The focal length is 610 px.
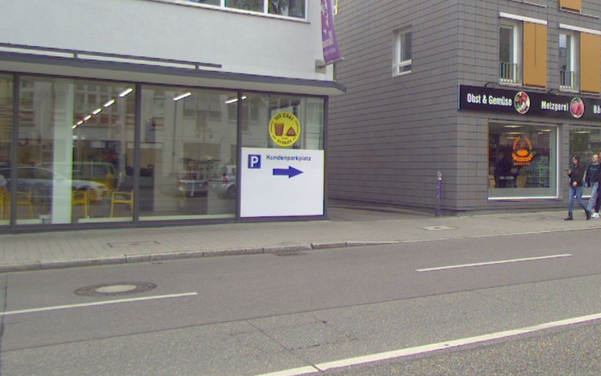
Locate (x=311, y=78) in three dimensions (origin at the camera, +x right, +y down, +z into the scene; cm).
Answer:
(27, -232, 1334)

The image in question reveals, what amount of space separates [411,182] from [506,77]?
4055 millimetres

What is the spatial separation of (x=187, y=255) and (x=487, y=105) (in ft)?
33.8

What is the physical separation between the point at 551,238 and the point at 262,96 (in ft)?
29.6

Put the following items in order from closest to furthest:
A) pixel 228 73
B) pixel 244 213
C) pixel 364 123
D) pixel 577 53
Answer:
pixel 228 73
pixel 244 213
pixel 577 53
pixel 364 123

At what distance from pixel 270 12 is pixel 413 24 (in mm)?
5449

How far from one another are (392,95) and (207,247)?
10451mm

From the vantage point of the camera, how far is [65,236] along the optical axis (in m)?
11.2

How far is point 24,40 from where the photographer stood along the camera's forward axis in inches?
473

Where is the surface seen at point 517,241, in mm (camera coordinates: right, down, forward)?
(3903, 931, 10568)

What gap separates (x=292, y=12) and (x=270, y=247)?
6432mm

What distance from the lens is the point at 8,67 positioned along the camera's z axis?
1213 cm

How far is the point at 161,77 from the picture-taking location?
13137mm

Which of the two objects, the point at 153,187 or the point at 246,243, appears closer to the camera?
the point at 246,243

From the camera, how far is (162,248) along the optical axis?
994 cm

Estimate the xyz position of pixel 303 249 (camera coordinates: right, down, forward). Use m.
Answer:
(0.08, 1.00, 10.49)

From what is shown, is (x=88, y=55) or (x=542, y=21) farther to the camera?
(x=542, y=21)

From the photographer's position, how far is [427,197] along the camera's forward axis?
56.5 feet

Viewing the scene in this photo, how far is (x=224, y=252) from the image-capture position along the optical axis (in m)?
9.80

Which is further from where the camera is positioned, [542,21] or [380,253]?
[542,21]

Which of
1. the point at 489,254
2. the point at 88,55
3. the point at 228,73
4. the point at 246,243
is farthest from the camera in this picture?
the point at 228,73

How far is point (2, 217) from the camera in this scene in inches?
494

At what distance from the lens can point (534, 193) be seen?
17.6 meters
